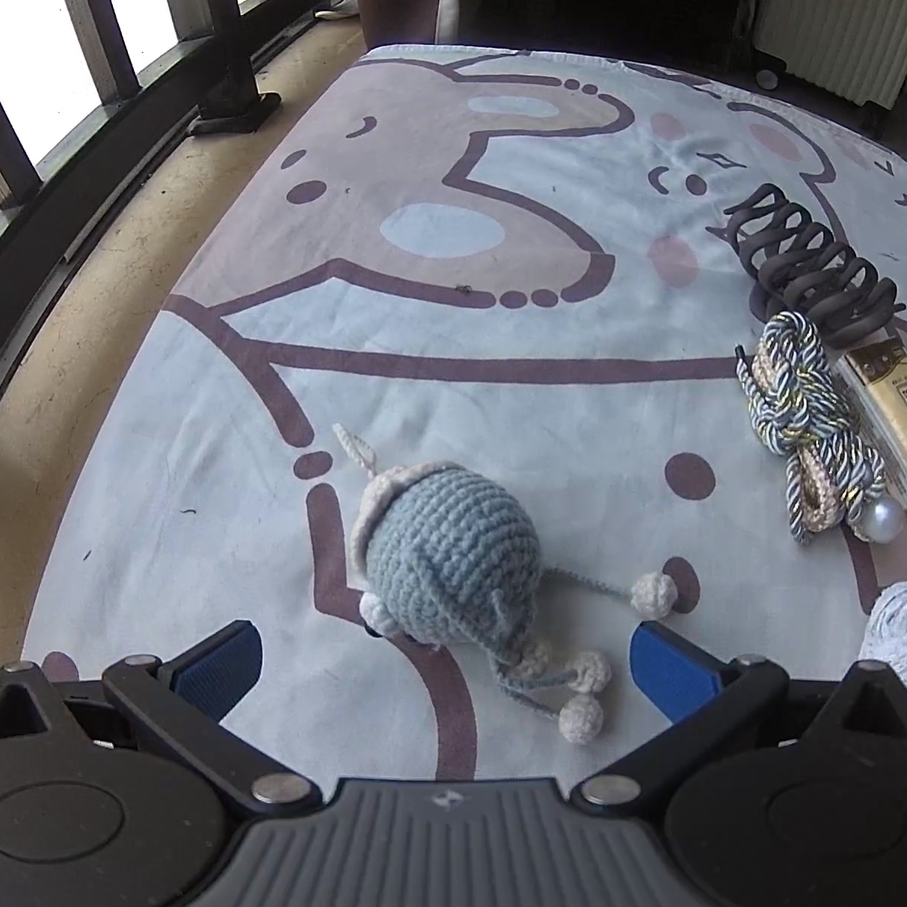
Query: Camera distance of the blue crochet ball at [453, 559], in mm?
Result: 142 mm
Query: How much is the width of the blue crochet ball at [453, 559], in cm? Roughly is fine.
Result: 5 cm
